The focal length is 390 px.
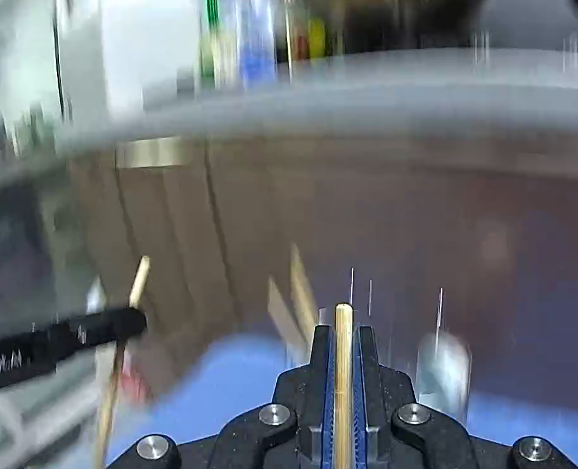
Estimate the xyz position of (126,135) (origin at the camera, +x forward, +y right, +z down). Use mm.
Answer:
(560, -257, -152)

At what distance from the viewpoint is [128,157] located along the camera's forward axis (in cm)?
58.7

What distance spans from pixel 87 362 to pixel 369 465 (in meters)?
1.35

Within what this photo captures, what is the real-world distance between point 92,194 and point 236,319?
416mm

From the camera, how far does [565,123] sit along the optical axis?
22.0cm

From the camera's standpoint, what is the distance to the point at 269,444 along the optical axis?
76mm

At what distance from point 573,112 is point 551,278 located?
0.465ft

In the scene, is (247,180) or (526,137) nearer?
(526,137)

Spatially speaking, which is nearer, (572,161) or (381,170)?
(572,161)

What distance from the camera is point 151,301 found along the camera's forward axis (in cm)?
72.1

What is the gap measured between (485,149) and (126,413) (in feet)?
3.69

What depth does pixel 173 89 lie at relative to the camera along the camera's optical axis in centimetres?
66.3

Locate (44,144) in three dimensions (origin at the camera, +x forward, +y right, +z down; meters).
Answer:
(0.965, -0.729, -0.259)

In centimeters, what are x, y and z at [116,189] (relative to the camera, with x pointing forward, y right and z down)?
(65.0, -31.1, -7.9)

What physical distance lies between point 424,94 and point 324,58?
1.795ft

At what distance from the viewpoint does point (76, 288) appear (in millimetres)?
1114

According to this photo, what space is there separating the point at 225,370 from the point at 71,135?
55.9 centimetres

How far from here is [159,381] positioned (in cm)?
89.1

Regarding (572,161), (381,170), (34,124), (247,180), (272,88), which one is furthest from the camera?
(34,124)

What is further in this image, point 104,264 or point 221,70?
point 104,264

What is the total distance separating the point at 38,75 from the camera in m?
0.89

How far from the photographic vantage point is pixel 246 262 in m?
0.49

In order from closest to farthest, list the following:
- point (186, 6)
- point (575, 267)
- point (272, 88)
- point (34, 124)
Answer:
point (575, 267) < point (272, 88) < point (186, 6) < point (34, 124)
